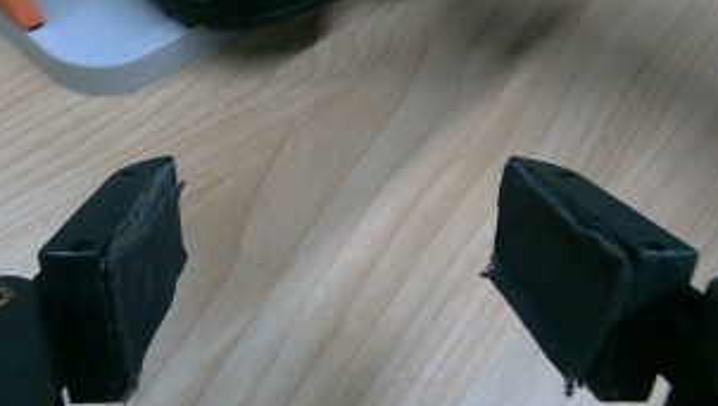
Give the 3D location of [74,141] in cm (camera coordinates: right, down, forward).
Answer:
(-8.4, -1.8, 14.5)

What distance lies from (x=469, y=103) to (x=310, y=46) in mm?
61

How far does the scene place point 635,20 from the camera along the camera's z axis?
24.2 cm

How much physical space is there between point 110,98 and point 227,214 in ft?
0.189

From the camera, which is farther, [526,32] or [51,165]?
[526,32]

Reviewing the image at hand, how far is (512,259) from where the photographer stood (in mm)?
97

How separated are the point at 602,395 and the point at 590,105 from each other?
0.482 feet

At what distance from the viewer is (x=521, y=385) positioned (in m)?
0.133

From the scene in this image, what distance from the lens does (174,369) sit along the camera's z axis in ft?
0.382

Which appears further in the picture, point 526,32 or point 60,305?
point 526,32

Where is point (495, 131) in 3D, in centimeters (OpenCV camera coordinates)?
(4.6, -2.4, 18.3)

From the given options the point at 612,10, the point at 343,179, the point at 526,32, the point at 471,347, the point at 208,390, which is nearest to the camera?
the point at 208,390

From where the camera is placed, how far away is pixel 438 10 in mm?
218

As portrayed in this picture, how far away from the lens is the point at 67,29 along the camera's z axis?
0.515 ft

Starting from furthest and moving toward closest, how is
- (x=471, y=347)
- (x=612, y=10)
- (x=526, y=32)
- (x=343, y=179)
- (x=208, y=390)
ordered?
(x=612, y=10), (x=526, y=32), (x=343, y=179), (x=471, y=347), (x=208, y=390)

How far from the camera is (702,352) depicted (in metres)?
0.068

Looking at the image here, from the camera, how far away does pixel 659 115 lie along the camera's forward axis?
206 millimetres

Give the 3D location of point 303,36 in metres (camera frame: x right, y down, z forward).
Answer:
(-0.021, -0.062, 0.192)

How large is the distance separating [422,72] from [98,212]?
0.143 metres

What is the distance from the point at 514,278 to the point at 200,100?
0.375 ft

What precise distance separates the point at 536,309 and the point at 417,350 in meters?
0.049

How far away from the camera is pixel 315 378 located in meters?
0.122

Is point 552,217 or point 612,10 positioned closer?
point 552,217
